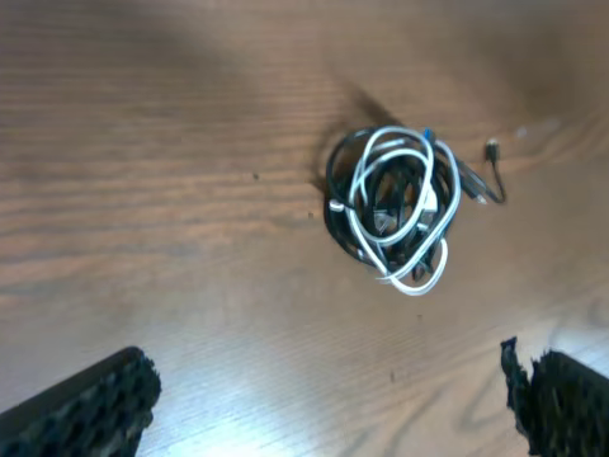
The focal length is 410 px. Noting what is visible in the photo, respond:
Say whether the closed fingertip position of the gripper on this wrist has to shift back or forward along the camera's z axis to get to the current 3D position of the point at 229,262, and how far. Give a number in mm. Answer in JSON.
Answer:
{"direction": "forward", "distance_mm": 216}

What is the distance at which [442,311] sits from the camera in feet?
1.263

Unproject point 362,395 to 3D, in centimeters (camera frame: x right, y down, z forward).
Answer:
(4.9, 14.1, 34.4)

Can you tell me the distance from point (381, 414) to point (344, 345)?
71mm

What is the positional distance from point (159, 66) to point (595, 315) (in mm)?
549

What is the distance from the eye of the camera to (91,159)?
0.927ft

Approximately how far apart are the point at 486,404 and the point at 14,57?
1.561ft

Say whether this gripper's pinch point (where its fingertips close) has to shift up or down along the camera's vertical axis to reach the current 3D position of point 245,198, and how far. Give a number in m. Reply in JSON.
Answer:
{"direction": "up", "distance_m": 0.056}

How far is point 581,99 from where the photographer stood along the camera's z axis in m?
0.509

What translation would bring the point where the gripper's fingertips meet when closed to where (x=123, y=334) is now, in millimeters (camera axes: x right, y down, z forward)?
(-126, 35, 186)

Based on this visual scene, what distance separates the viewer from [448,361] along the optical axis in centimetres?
38.3

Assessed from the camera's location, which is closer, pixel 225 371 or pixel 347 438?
pixel 225 371

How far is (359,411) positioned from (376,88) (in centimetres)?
28.7

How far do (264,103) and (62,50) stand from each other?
0.135 m

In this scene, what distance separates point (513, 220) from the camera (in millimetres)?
436

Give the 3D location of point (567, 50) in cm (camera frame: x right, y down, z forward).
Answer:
(34.7, -23.6, 50.7)

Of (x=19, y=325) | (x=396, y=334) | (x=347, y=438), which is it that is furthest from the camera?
(x=396, y=334)

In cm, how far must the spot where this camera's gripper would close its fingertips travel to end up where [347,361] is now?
25.9

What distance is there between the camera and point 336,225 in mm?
336

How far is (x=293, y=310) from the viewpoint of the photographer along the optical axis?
327mm

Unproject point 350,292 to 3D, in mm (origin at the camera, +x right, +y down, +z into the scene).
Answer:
(40, 54, 348)

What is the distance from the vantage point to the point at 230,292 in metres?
0.309

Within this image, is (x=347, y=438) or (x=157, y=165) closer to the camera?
(x=157, y=165)

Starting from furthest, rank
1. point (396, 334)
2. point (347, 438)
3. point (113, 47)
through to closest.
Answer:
point (396, 334) > point (347, 438) > point (113, 47)

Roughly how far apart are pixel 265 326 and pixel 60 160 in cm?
17.6

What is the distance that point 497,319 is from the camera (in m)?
0.413

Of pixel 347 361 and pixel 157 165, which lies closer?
pixel 157 165
